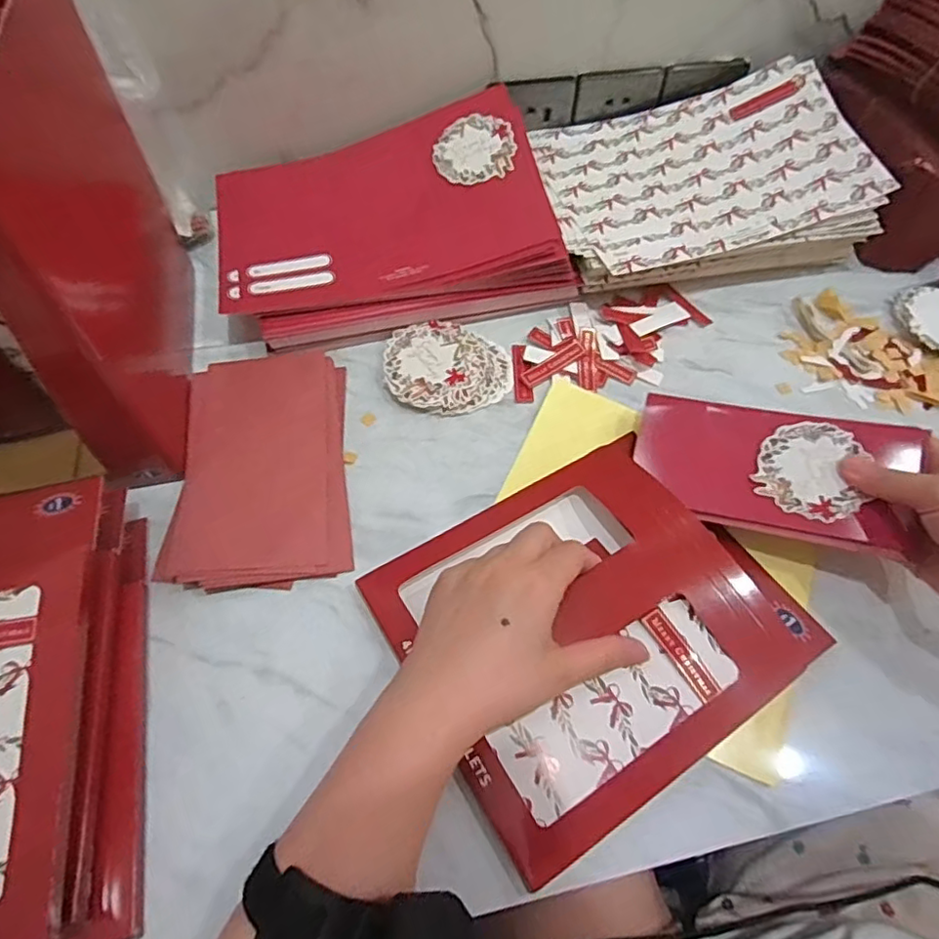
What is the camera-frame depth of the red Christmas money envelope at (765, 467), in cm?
40.4
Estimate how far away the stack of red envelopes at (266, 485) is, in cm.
43.2
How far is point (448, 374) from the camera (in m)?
0.474
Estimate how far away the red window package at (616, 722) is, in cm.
37.5
